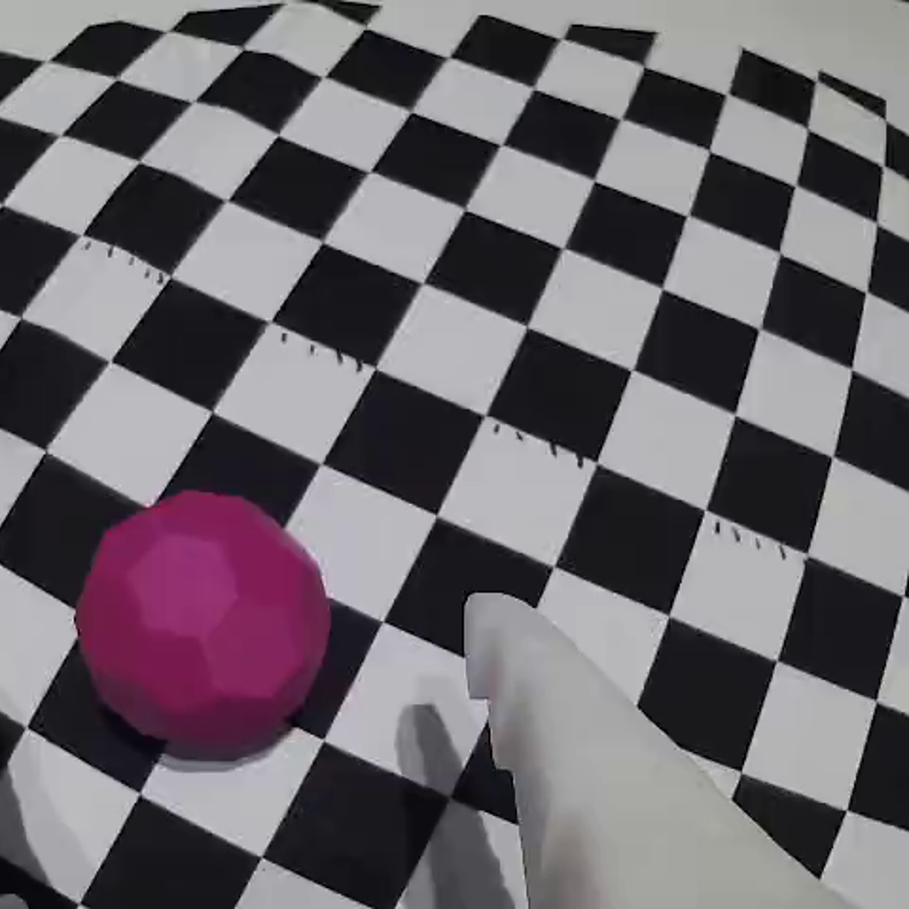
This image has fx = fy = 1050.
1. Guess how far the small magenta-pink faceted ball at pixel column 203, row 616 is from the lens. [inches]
It's about 4.7 inches away.
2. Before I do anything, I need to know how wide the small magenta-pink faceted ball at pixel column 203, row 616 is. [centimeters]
It's about 3.1 centimeters across.
